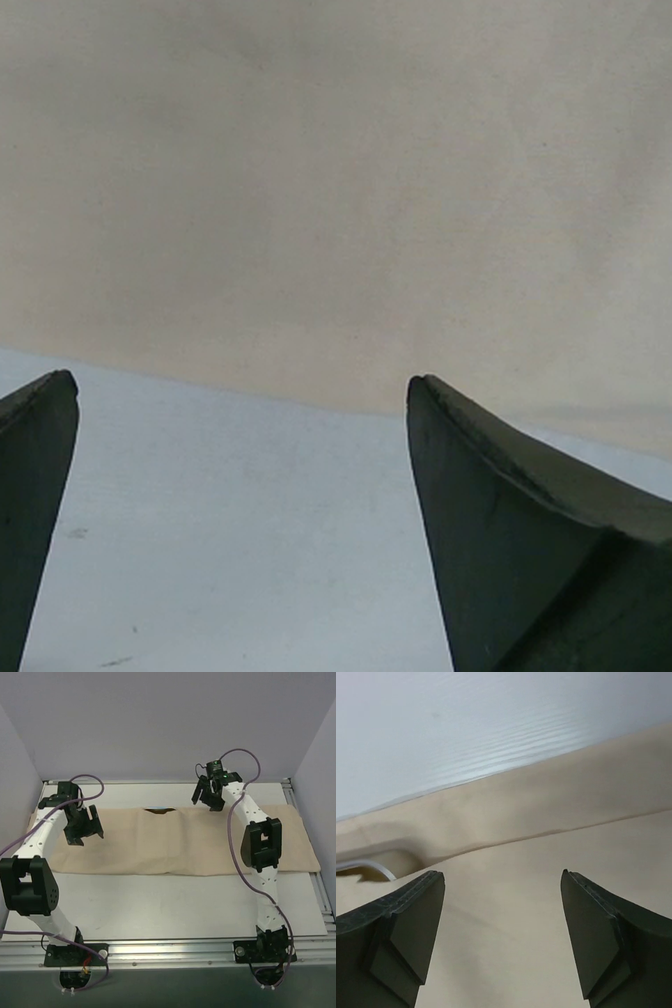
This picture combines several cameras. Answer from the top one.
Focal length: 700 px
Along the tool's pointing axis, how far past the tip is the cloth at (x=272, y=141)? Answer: 4.5 inches
